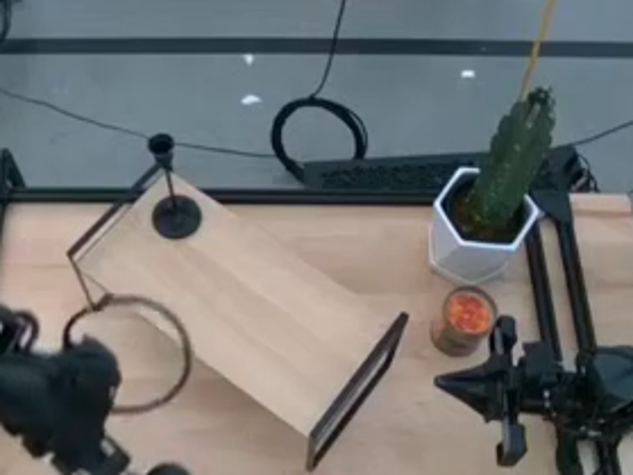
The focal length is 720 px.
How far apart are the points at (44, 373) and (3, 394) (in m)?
0.053
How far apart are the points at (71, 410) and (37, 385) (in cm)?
3.6
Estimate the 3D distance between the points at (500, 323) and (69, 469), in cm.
54.6
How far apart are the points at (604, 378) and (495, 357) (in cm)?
12.6
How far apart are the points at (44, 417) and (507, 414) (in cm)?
55.4
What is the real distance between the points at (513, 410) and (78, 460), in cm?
50.3
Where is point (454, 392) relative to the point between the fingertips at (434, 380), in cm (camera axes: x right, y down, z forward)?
2.3, 1.3, -0.7
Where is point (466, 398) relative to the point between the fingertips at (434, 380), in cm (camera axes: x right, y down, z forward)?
3.8, 2.2, -0.3
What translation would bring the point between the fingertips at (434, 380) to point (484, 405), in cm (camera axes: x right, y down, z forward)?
6.0, 3.0, -0.3
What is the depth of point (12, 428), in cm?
62.3
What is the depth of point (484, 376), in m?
0.869
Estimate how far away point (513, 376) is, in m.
0.889
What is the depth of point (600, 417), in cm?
85.0
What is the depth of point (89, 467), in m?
0.627
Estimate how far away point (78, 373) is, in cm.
55.8
